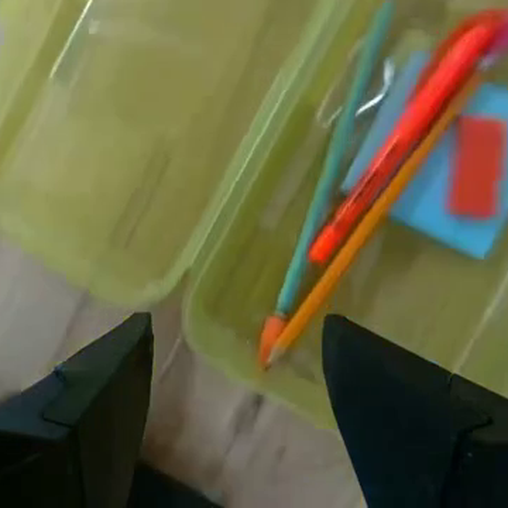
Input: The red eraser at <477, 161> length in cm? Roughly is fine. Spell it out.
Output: five centimetres
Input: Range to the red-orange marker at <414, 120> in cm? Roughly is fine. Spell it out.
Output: twenty-two centimetres
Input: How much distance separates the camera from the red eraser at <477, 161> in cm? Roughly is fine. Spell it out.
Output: twenty-two centimetres
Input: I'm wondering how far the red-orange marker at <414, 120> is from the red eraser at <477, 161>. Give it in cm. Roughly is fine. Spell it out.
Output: four centimetres
